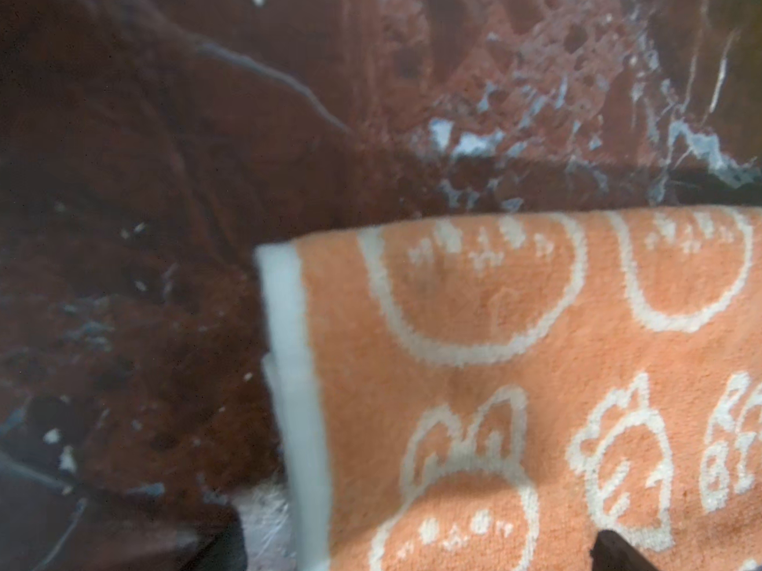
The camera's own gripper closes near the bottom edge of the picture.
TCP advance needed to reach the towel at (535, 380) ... 20 mm.
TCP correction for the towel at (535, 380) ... Right: 31 mm, up: 34 mm.
